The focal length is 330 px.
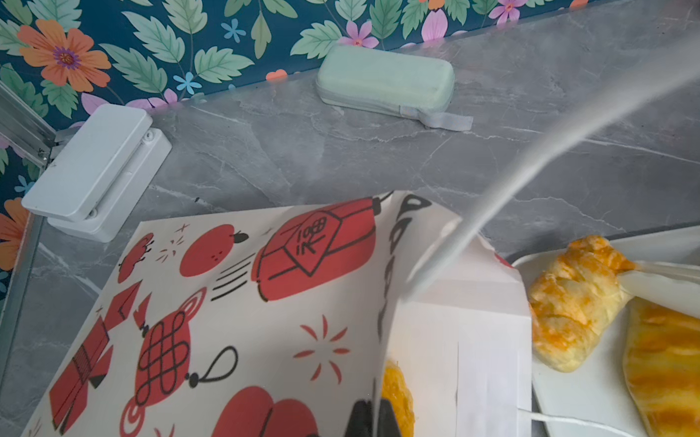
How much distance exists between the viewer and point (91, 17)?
425 mm

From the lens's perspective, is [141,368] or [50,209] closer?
[141,368]

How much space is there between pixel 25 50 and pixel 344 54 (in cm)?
38.1

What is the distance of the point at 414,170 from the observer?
1.272ft

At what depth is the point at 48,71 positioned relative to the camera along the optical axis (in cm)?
46.2

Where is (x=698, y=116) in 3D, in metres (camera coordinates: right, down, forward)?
(0.422, -0.116, 0.374)

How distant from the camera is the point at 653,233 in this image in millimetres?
301

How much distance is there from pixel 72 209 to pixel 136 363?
0.23 metres

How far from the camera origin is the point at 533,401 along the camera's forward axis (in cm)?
25.8

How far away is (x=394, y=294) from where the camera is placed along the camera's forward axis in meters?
0.11

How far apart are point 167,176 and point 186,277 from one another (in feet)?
0.83

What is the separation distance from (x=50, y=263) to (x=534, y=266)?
1.659 ft

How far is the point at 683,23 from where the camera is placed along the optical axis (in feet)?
1.51

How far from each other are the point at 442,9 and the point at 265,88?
284 millimetres

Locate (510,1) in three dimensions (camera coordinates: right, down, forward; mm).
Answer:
(250, -314, 507)

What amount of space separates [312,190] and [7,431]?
0.33 meters

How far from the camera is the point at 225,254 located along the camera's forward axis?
21.6 centimetres

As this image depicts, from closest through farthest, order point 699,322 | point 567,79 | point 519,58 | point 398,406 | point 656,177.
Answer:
point 398,406, point 699,322, point 656,177, point 567,79, point 519,58

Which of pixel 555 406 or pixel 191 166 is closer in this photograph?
pixel 555 406

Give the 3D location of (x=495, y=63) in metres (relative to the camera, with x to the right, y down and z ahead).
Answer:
(0.207, -0.205, 0.463)

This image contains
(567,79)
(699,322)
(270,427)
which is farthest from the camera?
(567,79)

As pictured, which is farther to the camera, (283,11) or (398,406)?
(283,11)

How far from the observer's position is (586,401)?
9.83 inches
